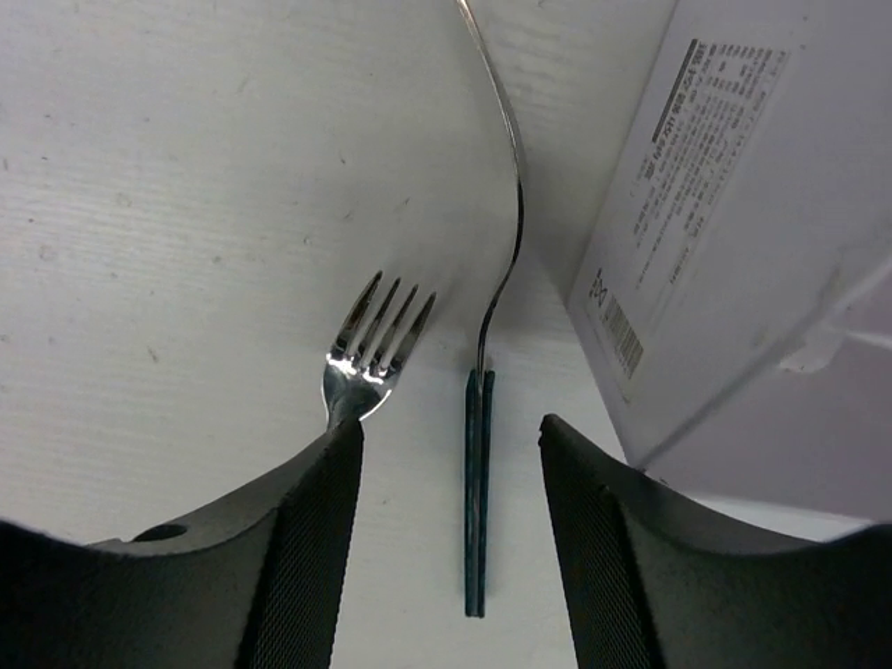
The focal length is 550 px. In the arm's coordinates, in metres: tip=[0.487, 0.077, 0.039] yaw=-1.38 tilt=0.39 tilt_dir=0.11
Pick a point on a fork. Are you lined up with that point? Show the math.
Fork: pixel (360, 379)
Going straight down, the gripper lands at: (450, 358)
Gap right in the image ≈ -0.029 m
Gap up in the image ≈ -0.007 m
Image right, in the arm's axes = (cos(yaw), sin(yaw)) = (cos(-1.38), sin(-1.38)) = (0.190, -0.982)
Image up, in the arm's axes = (-sin(yaw), cos(yaw)) = (0.982, 0.190)
Move = gap right × image right + gap up × image up = -0.029 × (0.190, -0.982) + (-0.007) × (0.982, 0.190) = (-0.012, 0.027) m
Goal = tip + move = (0.487, 0.077) + (-0.012, 0.027) = (0.475, 0.104) m
Length of the move = √((-0.012)² + 0.027²) = 0.030 m
Lined up (within 0.02 m)? 0.030 ≥ 0.02, so no
